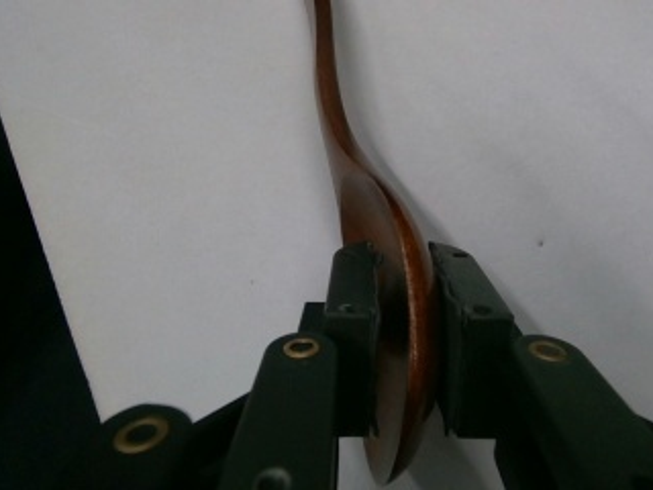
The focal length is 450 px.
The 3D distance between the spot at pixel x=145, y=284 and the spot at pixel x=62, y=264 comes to 3.0cm.
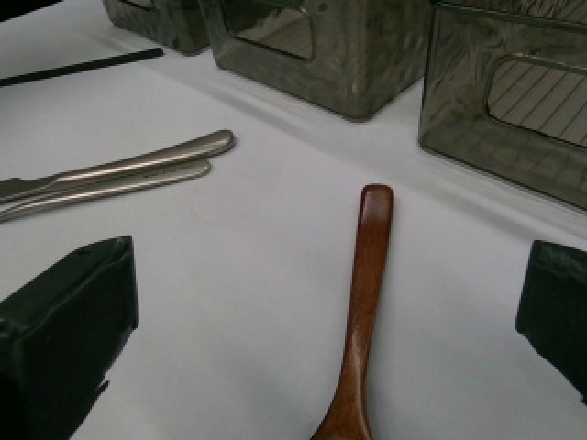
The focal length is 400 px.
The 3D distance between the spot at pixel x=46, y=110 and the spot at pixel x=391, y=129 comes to 26.3cm.
